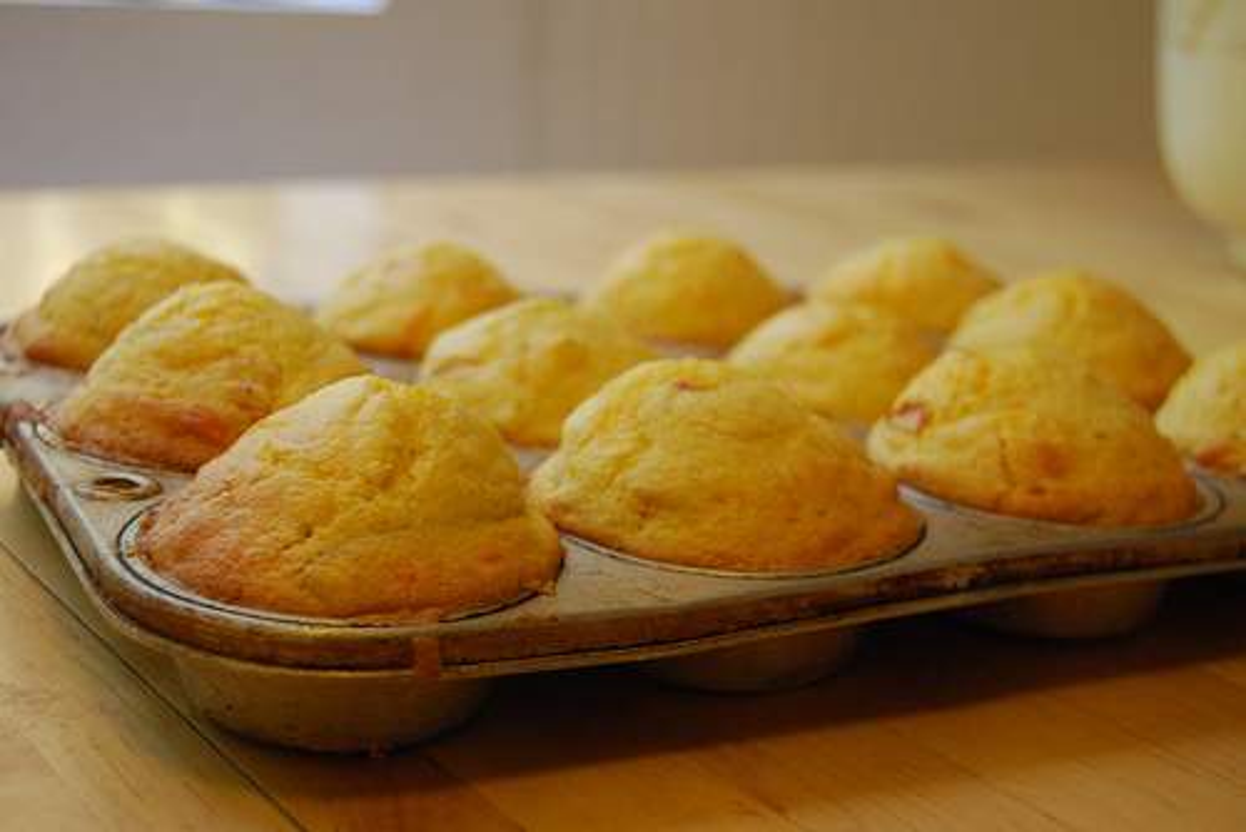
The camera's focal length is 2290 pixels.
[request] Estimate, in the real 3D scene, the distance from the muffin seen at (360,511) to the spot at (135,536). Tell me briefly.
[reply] About 42 mm apart.
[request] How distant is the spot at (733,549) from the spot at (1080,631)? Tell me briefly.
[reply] 79 mm
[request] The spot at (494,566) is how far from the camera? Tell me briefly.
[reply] Looks like 388 mm.
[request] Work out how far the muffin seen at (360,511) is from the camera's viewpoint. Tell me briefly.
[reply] Somewhere near 386 mm.
